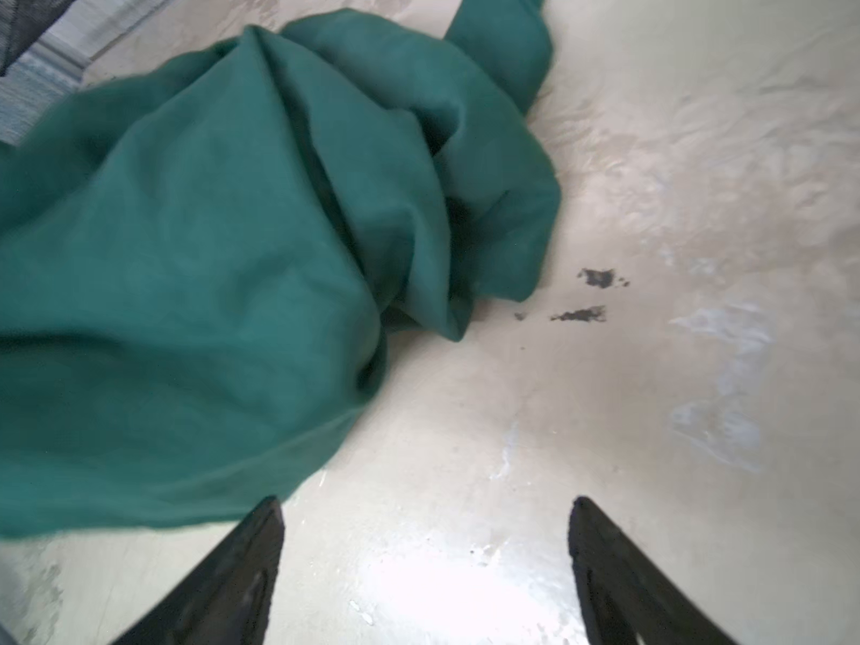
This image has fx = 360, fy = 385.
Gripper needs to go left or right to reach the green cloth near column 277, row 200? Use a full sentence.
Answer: With respect to the fingers, the green cloth near column 277, row 200 is located on the left.
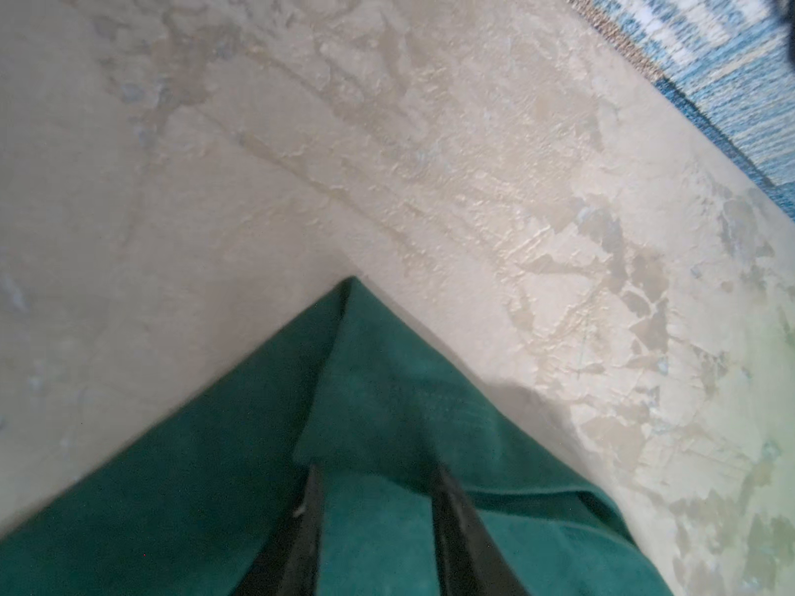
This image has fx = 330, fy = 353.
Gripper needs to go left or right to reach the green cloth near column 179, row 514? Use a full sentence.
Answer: With respect to the fingers, the green cloth near column 179, row 514 is located on the left.
